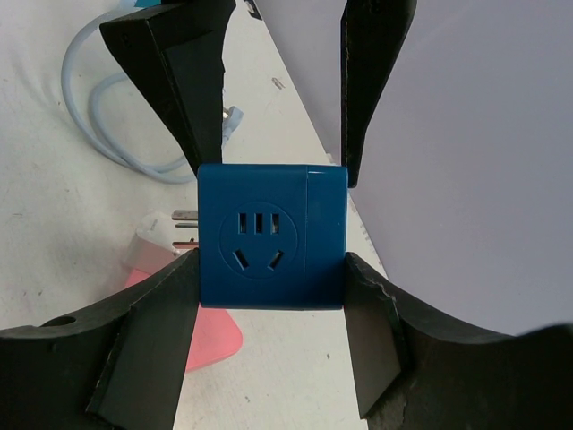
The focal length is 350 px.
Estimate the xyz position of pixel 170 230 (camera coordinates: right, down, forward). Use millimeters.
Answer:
(-91, 8, 275)

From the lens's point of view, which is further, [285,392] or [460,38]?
[460,38]

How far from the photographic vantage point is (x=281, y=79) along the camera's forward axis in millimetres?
661

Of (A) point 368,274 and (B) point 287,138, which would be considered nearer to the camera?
(A) point 368,274

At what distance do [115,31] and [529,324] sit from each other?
2.063 ft

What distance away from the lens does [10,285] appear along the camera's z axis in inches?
10.30

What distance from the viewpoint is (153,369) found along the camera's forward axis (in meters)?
0.094

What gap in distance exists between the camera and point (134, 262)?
290 mm

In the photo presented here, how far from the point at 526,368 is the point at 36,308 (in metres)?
0.321

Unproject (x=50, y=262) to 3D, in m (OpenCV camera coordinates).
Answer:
(-0.194, 0.035, 0.286)

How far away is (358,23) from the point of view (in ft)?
0.379

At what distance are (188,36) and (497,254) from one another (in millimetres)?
552

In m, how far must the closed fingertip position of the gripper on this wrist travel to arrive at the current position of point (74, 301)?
0.223

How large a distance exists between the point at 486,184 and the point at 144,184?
484 mm

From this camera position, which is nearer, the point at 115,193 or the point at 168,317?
the point at 168,317

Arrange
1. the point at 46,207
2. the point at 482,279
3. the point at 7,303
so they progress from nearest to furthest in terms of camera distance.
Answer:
the point at 7,303, the point at 46,207, the point at 482,279

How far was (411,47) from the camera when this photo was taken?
1.851 ft

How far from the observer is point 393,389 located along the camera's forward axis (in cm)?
7.6

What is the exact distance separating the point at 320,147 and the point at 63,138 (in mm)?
436

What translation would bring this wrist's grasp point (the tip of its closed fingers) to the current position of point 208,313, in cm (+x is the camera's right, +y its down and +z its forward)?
(-6.5, 6.8, 16.8)

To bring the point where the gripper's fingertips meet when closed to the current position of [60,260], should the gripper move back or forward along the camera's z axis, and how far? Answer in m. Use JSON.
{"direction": "forward", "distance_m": 0.142}

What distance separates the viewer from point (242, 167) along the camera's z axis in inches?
5.25

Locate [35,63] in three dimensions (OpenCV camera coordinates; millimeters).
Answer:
(-248, -155, 342)

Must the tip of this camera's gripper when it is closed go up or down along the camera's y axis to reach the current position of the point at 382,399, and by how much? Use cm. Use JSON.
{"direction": "down", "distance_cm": 2.7}

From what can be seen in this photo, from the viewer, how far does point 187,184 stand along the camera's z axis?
1.358 ft

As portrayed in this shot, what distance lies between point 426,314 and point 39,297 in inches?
11.71

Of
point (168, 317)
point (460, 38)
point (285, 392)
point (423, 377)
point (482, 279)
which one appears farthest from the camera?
point (482, 279)
